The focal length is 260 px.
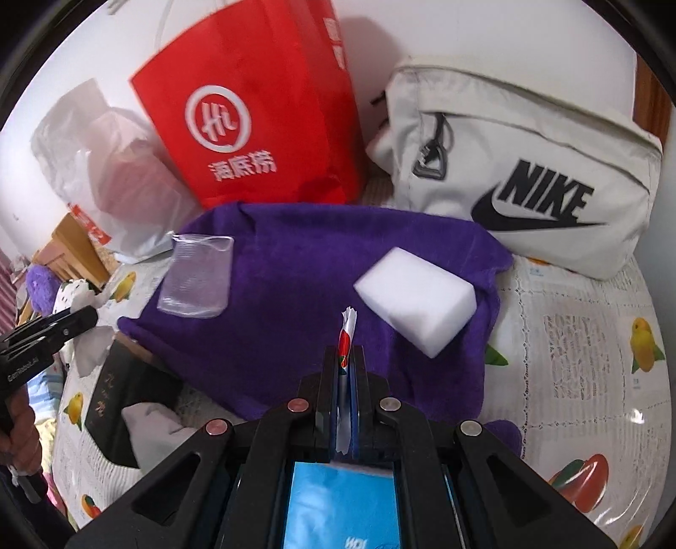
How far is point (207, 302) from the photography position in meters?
0.252

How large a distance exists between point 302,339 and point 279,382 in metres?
0.041

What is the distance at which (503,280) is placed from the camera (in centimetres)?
21.1

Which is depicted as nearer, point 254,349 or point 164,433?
point 164,433

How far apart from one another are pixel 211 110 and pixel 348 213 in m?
0.187

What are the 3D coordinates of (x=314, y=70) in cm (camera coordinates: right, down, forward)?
(-2.5, -18.8, 16.6)

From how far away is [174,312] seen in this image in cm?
24.4

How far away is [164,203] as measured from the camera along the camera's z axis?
301 millimetres

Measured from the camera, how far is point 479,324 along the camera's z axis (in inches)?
6.41

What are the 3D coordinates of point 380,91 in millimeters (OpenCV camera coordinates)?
(48, -253, 263)

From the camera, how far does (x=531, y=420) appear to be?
13.7 cm

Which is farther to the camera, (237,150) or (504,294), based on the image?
(237,150)

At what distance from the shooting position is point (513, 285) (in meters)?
0.205

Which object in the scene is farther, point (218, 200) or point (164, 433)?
point (218, 200)

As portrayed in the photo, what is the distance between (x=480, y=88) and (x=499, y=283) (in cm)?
17.8

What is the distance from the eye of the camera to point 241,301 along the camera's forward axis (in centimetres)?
25.3

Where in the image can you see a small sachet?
(347, 338)

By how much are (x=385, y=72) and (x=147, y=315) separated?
41.0 cm
